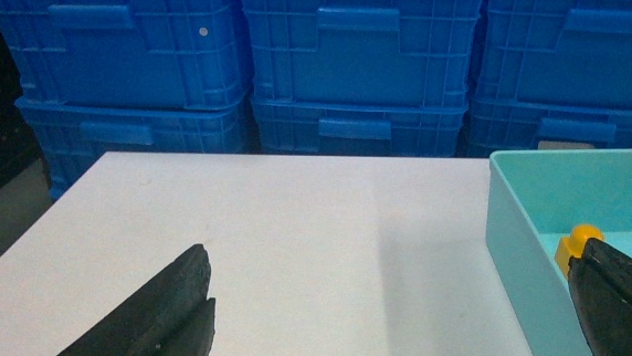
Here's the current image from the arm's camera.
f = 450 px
Question: How far ahead along the tool axis is the blue box at (524, 250) from the TCP?
Answer: Approx. 7.5 inches.

Question: How far to the left or right of where the gripper is pointing is the blue box at (524, 250)?
Answer: 5.0 inches right.

